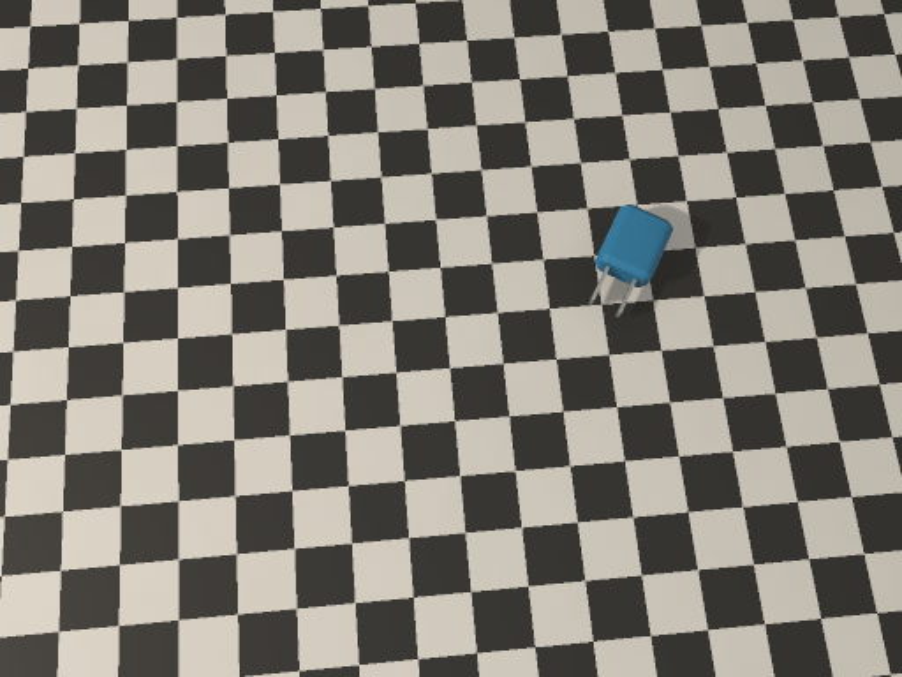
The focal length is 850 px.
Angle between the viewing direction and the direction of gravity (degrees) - 16 degrees
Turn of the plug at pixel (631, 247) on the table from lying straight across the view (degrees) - 64 degrees
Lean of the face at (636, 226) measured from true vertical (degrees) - 90 degrees
